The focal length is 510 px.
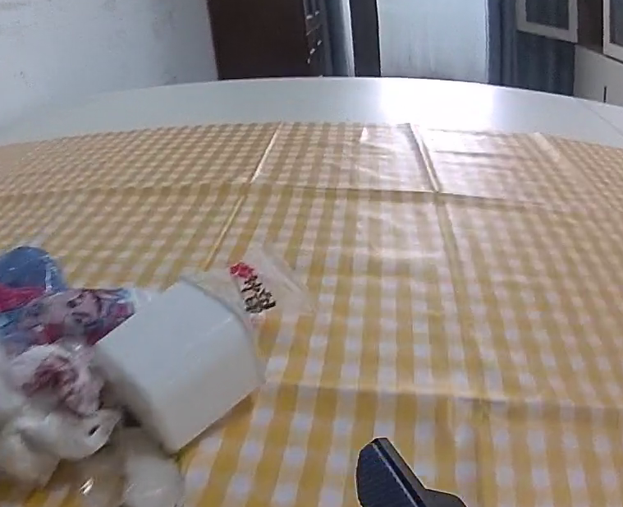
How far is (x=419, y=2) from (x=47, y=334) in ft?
11.490

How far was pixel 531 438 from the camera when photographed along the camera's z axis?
23.2cm

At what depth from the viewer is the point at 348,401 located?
0.258m

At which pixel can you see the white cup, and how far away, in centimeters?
(185, 359), 20.8 centimeters

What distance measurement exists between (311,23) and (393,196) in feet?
6.618

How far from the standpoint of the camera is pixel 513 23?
2.722m

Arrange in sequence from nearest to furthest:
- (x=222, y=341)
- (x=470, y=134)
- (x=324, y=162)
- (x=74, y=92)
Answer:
(x=222, y=341), (x=324, y=162), (x=470, y=134), (x=74, y=92)

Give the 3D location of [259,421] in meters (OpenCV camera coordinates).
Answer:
(-0.024, 0.084, 0.246)

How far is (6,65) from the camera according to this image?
91.0cm

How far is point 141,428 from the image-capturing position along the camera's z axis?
0.700 feet

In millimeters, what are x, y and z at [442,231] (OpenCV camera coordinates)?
(113, -20, 422)

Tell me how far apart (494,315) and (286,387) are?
0.495ft

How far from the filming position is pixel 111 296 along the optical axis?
0.822 ft

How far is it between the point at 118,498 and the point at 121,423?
3.7 cm

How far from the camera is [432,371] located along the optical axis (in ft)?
0.910

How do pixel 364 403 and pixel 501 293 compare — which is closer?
pixel 364 403

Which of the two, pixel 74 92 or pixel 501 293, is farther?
pixel 74 92

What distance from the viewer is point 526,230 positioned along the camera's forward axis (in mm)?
425
